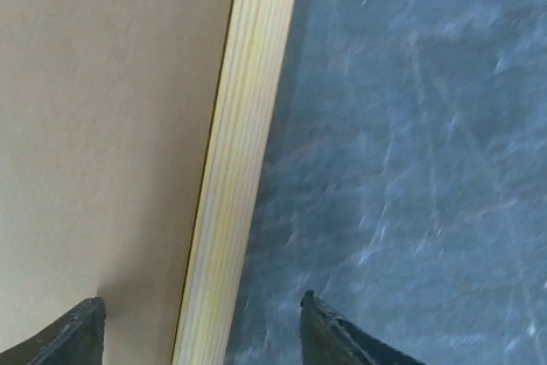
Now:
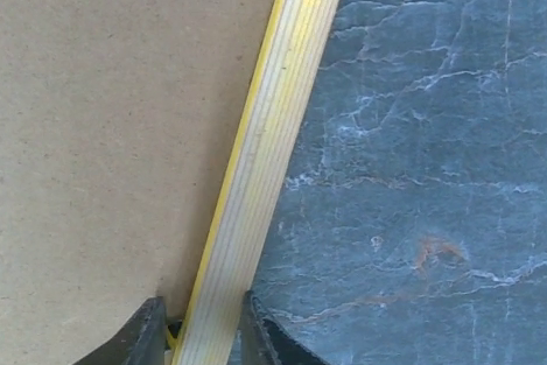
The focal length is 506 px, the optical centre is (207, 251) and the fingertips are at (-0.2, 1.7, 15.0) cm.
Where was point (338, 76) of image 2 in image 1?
[272, 262]
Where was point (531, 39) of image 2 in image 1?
[458, 206]
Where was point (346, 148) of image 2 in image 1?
[289, 322]
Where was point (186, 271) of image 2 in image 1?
out of view
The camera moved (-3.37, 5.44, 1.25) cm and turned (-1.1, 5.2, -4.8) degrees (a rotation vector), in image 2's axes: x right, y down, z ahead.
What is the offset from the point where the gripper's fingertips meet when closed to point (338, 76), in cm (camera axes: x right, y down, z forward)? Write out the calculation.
Same point in image 1: (272, 262)
Lens distortion: small
With the camera's turn undone = (272, 262) rotated by (1.1, -5.2, 4.8) degrees = (225, 256)
Parallax in y = 256 - 76 = 180 px
Pixels from centre = 256 - 251 = 5 px
Depth = (focal length * move down - pixels from centre * move ahead) / parallax = (506 * 5.44 - 5 * 1.25) / 180 = (2752.64 - 6.25) / 180 = 2746.39 / 180 = 15.3 cm
Right of the camera = (x - centre x) * depth / focal length = (338 - 207) * 15.3 / 506 = 4.0 cm
Down from the camera = (y - centre y) * depth / focal length = (76 - 251) * 15.3 / 506 = -5.3 cm
From the fingertips = (right, down, depth) - fingertips = (4.0, -5.3, 15.3) - (-0.2, 1.7, 15.0) = (4.2, -7.0, 0.3) cm
Would closing now pinch that exact spot? no
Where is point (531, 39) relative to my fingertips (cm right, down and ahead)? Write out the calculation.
Same point in image 1: (458, 206)
Lens distortion: small
With the camera's turn undone = (458, 206) rotated by (1.1, -5.2, 4.8) degrees = (407, 217)
Parallax in y = 217 - 39 = 178 px
Pixels from centre = 217 - 251 = -34 px
Depth = (focal length * move down - pixels from centre * move ahead) / parallax = (506 * 5.44 - (-34) * 1.25) / 178 = (2752.64 - (-42.5)) / 178 = 2795.14 / 178 = 15.7 cm
Right of the camera ~ 10.2 cm
Down from the camera ~ -6.7 cm
From the fingertips = (right, down, depth) - fingertips = (10.2, -6.7, 15.7) - (-0.2, 1.7, 15.0) = (10.4, -8.4, 0.7) cm
Would closing now pinch that exact spot? no
